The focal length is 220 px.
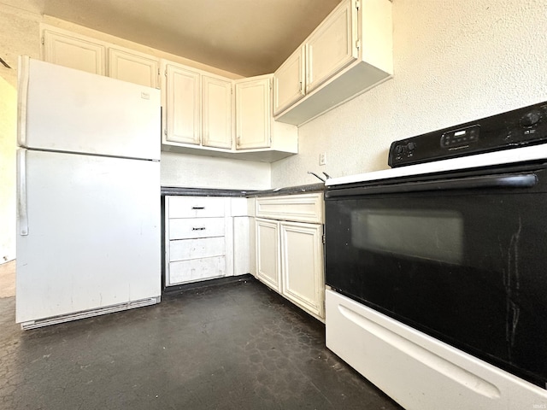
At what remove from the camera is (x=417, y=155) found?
118 centimetres

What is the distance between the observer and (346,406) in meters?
0.82

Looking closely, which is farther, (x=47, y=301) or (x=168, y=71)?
(x=168, y=71)

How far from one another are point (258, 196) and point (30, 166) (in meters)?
1.53

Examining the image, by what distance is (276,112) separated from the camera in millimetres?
2199

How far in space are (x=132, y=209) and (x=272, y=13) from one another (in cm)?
199

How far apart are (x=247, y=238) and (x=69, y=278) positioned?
4.40ft

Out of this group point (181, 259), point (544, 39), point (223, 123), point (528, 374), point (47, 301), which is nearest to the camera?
point (528, 374)

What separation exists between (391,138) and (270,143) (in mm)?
1190

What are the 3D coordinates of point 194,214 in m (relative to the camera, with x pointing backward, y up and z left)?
(-2.01, -0.09, 0.72)

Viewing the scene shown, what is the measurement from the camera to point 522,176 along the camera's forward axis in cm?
53

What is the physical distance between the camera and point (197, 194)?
2.02 meters

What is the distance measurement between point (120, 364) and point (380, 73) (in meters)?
2.18

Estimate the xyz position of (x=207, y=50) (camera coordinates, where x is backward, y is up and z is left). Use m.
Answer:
(-2.42, 1.68, 0.72)

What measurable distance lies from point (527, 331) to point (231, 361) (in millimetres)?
1064

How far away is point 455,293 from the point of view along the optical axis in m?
0.65

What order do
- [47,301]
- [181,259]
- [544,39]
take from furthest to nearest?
1. [181,259]
2. [47,301]
3. [544,39]

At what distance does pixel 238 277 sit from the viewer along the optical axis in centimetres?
224

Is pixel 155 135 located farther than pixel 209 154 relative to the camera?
No

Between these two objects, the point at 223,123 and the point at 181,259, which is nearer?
the point at 181,259

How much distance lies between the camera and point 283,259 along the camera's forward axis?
1.64 metres

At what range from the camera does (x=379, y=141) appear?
60.4 inches

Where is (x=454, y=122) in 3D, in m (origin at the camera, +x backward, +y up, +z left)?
(-1.15, 0.43, -0.94)
